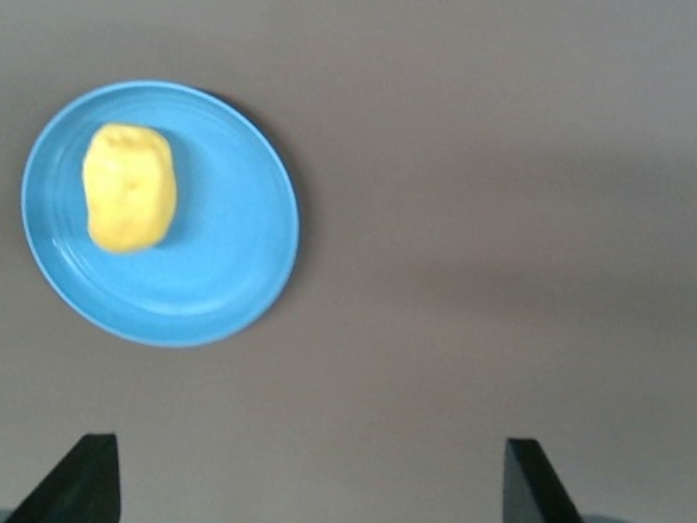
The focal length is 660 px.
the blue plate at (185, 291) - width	20.0 centimetres
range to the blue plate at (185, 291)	50.2 centimetres
